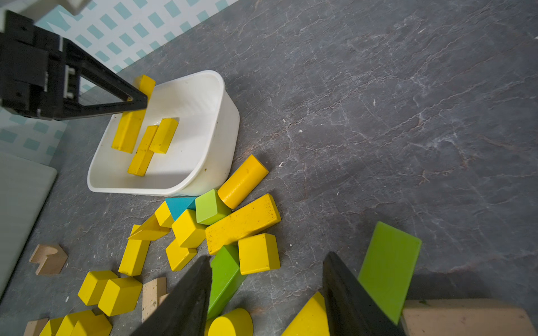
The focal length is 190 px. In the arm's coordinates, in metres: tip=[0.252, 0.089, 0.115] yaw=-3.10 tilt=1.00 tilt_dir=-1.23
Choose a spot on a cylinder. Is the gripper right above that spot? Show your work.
Cylinder: at (242, 180)
Where the gripper would land: (311, 268)
Error right in the image ≈ -0.065 m
Error up in the image ≈ 0.084 m
Image right, in the arm's axes = (cos(yaw), sin(yaw)) = (cos(-3.10), sin(-3.10)) = (-0.999, -0.042)
Image up, in the arm's axes = (-sin(yaw), cos(yaw)) = (0.042, -0.999)
Move = error right * image right + error up * image up = -0.065 * (-0.999, -0.042) + 0.084 * (0.042, -0.999) = (0.068, -0.081) m
Goal = tip + move = (0.252, 0.089) + (0.068, -0.081) = (0.320, 0.008) m
Length of the move = sqrt(0.068^2 + (-0.081)^2) = 0.106 m
Lined up (within 0.02 m)? 0.106 >= 0.02, so no
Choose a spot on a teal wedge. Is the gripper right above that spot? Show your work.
Teal wedge: at (180, 203)
Where the gripper would land: (311, 268)
Error right in the image ≈ -0.154 m
Error up in the image ≈ 0.066 m
Image right, in the arm's axes = (cos(yaw), sin(yaw)) = (cos(-3.10), sin(-3.10)) = (-0.999, -0.042)
Image up, in the arm's axes = (-sin(yaw), cos(yaw)) = (0.042, -0.999)
Move = error right * image right + error up * image up = -0.154 * (-0.999, -0.042) + 0.066 * (0.042, -0.999) = (0.157, -0.059) m
Goal = tip + move = (0.252, 0.089) + (0.157, -0.059) = (0.409, 0.030) m
Length of the move = sqrt(0.157^2 + (-0.059)^2) = 0.168 m
Lined up (within 0.02 m)? 0.168 >= 0.02, so no
